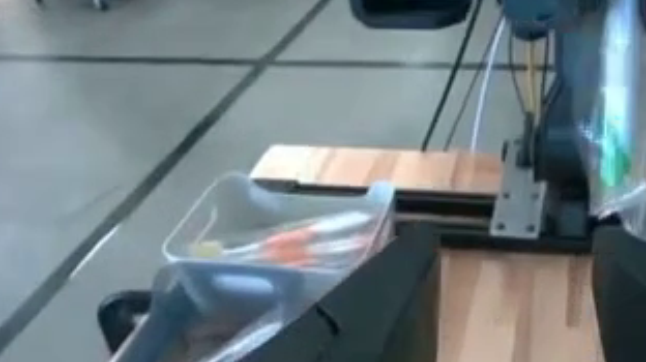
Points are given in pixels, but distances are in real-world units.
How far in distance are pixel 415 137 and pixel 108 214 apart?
106.3 cm

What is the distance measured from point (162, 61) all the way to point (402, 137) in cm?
145.0

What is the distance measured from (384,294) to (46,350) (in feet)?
6.610

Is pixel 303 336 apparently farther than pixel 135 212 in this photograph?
No

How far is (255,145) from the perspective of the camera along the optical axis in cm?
260.1

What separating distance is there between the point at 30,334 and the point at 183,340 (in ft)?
4.913

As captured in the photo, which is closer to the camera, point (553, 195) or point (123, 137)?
point (553, 195)

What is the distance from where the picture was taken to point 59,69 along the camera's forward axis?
3.484 meters

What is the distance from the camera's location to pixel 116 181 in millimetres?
2551

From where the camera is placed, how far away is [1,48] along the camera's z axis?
12.583 ft

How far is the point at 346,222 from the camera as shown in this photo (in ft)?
2.236

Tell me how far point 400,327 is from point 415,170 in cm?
76.6

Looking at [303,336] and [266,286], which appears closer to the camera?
[303,336]

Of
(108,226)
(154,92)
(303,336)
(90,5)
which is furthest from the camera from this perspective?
(90,5)

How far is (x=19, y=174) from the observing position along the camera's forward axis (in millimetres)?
2706

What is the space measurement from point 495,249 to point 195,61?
2.836m

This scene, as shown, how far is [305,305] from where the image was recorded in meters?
0.599

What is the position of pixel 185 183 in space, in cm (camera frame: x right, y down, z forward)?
(-46.0, 0.3, 246.4)

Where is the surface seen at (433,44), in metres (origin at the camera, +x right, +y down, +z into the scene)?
(0.523, -0.644, 3.102)

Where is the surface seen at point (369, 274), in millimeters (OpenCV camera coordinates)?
(6, 12, 88)

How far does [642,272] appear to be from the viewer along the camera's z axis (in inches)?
3.20

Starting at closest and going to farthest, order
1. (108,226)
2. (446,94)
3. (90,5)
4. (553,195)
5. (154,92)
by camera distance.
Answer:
(553,195)
(108,226)
(446,94)
(154,92)
(90,5)

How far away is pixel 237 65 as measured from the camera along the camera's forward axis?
321.9 cm
